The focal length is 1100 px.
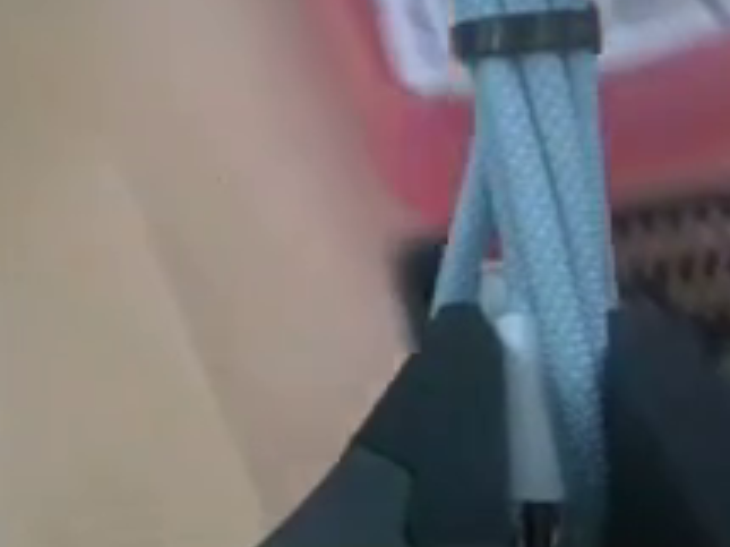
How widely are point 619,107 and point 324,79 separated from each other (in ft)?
0.334

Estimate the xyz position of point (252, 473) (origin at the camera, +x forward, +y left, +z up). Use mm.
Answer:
(283, 27, -50)

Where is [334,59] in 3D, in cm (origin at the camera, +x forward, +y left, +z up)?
(34.3, 0.9, 6.7)

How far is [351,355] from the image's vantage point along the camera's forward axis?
298 millimetres

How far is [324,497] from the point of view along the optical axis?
0.230 ft

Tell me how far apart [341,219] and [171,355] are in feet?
0.201

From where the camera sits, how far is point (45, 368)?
29.8 cm

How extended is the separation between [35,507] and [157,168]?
10.3 cm

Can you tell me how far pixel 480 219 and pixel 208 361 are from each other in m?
0.204

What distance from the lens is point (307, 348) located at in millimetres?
300

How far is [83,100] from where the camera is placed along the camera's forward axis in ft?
1.127

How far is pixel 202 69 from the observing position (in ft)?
1.142

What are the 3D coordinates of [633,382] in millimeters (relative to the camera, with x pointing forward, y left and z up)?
(89, -22, -9)

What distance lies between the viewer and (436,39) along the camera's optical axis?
329 millimetres

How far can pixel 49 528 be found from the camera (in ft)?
0.908

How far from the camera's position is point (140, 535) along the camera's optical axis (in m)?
0.276

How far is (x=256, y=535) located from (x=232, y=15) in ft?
0.561
